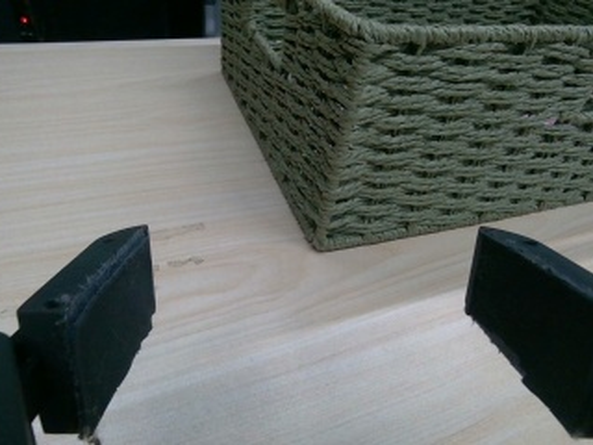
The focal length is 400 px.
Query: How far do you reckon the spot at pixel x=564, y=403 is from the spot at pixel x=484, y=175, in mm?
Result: 192
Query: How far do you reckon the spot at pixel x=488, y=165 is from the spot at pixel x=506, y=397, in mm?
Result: 127
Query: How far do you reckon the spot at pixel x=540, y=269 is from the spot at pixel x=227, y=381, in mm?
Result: 139
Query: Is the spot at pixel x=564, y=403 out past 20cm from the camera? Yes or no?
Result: no
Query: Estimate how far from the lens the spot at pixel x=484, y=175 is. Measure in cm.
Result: 24.6
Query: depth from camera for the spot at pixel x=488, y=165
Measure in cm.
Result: 24.2
